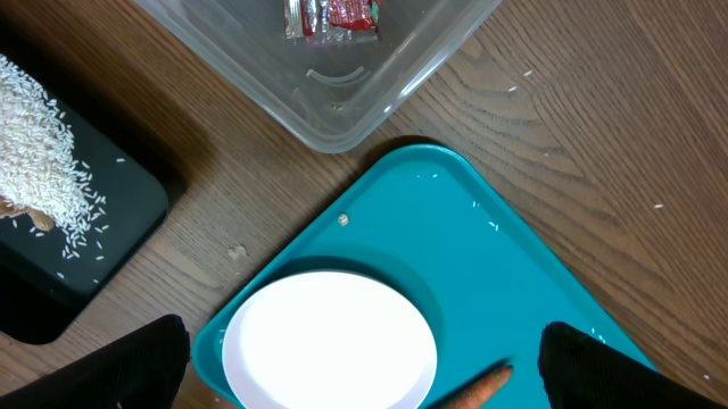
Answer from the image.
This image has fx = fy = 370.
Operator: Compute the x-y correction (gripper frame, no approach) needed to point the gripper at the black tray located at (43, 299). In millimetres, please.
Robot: Go 272mm left and 135mm down.
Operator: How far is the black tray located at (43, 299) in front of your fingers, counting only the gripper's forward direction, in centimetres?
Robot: About 17.2cm, forward only.
